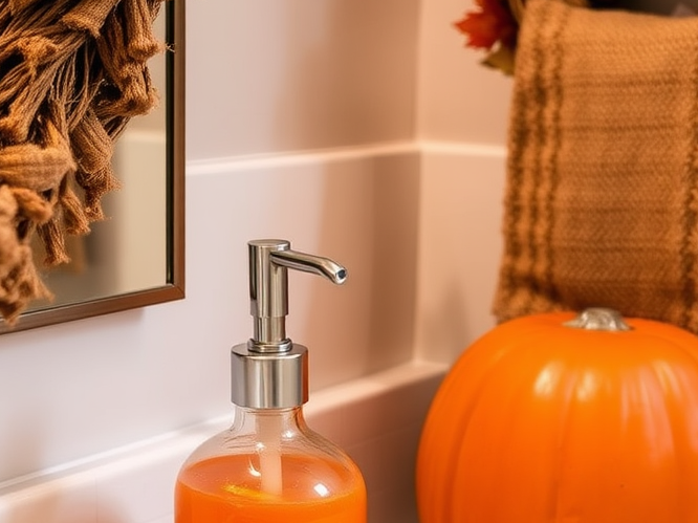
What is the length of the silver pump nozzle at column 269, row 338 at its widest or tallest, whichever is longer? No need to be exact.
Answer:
about 60 millimeters
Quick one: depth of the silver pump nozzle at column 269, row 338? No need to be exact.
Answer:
about 802 millimeters
